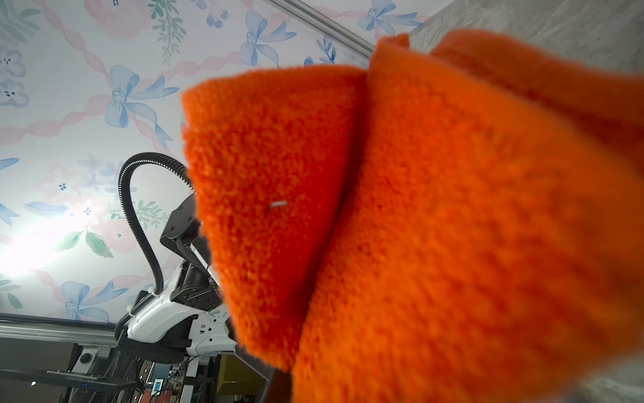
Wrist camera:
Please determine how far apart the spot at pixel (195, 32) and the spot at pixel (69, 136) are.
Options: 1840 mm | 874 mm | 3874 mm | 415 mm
415 mm
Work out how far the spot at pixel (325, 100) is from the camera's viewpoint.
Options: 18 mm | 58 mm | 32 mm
58 mm
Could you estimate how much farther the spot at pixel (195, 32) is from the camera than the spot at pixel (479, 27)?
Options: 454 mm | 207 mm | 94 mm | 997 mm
207 mm
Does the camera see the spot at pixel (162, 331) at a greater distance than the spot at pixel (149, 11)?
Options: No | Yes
No
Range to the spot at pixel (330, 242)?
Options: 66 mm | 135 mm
66 mm
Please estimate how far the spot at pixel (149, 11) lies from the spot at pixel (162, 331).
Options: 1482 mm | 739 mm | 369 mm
739 mm
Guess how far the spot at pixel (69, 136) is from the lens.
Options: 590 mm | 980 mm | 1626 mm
590 mm
